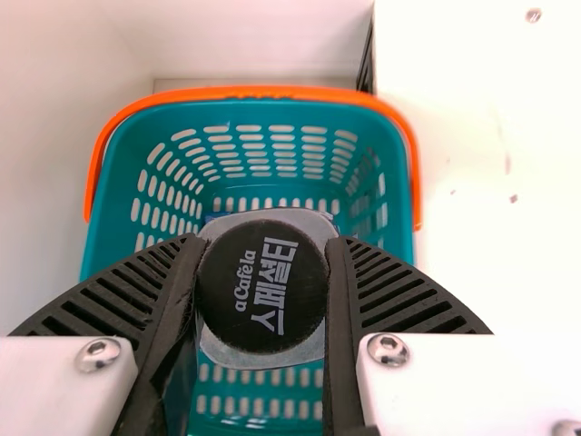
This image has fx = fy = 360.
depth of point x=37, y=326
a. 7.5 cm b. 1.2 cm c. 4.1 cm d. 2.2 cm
a
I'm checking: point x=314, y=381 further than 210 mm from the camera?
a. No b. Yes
b
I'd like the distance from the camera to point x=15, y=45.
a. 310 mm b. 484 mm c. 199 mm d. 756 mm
a
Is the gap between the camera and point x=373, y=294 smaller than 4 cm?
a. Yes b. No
b
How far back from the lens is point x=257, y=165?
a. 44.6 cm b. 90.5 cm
a
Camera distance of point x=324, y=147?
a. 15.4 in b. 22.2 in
a
